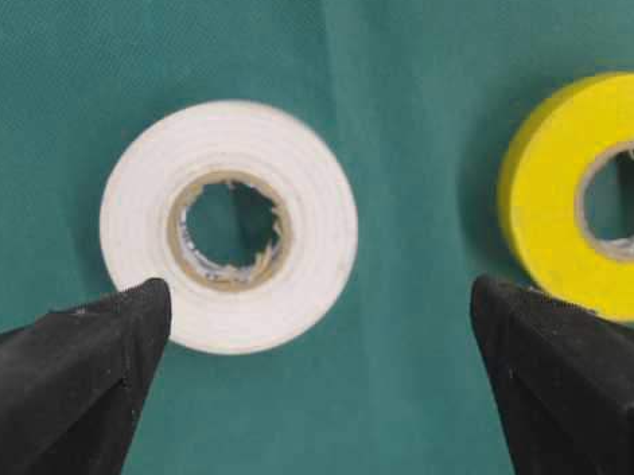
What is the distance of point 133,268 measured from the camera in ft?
0.837

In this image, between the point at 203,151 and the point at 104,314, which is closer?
the point at 104,314

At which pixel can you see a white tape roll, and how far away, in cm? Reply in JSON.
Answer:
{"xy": [315, 238], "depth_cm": 25.5}

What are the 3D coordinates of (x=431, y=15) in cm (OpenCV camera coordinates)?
(3.4, -6.7, 26.1)

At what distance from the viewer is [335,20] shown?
260 mm

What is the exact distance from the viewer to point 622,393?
101 millimetres

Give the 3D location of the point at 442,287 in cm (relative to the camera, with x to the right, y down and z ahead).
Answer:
(4.1, 1.6, 27.8)

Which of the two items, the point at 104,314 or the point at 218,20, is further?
the point at 218,20

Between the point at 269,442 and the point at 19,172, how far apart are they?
0.393 feet

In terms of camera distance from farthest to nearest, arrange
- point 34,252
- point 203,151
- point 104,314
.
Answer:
point 34,252, point 203,151, point 104,314

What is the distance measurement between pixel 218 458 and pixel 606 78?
17.3 centimetres

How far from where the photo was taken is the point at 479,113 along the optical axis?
267 millimetres

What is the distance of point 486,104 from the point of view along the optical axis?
0.267 metres

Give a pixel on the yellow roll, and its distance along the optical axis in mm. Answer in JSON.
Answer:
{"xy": [543, 205], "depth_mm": 255}

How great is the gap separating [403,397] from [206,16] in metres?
0.138

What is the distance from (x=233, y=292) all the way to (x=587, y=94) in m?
0.119

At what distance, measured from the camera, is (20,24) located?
25.7 centimetres

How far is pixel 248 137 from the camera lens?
24.8cm

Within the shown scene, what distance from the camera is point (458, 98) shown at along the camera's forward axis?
0.873 ft
